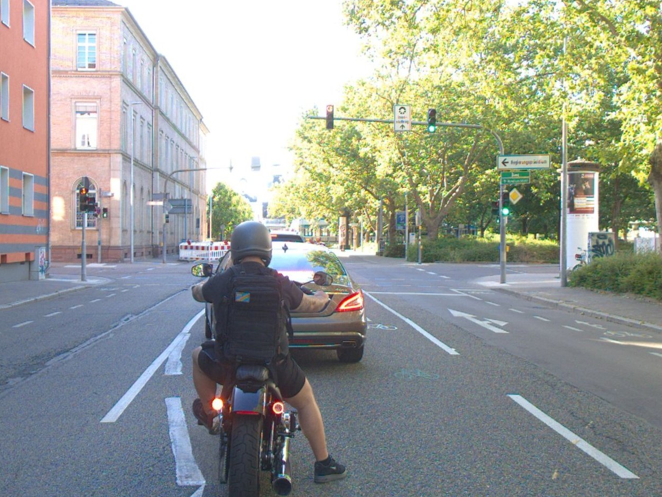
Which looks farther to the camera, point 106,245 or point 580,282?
point 106,245

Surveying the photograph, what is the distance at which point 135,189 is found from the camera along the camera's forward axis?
2090 inches

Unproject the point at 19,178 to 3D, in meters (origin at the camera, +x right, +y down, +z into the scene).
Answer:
(-10.04, -2.14, 27.31)

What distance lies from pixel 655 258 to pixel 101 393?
1648 cm

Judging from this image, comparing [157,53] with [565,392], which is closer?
[565,392]

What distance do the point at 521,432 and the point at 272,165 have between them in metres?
45.2

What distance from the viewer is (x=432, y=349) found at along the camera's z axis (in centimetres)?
1207

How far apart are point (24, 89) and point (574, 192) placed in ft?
65.6

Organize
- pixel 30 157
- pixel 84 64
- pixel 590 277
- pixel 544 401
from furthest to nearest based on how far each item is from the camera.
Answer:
pixel 84 64 → pixel 30 157 → pixel 590 277 → pixel 544 401

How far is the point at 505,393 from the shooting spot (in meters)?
8.76

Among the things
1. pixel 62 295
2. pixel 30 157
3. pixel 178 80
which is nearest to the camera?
pixel 62 295

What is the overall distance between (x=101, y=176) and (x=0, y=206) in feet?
73.8

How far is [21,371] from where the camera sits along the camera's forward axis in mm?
10151

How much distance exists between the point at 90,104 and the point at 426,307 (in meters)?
33.5

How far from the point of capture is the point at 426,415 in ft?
24.8

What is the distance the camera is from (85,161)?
156 feet

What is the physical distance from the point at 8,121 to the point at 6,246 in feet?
12.1

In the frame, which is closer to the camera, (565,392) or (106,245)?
(565,392)

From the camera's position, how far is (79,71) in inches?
1874

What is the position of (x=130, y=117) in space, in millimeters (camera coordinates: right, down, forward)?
(-12010, -7434, 50835)

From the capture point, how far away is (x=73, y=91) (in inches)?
1867

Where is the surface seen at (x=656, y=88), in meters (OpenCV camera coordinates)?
(7.76, -3.64, 20.79)

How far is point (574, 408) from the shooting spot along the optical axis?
8024mm
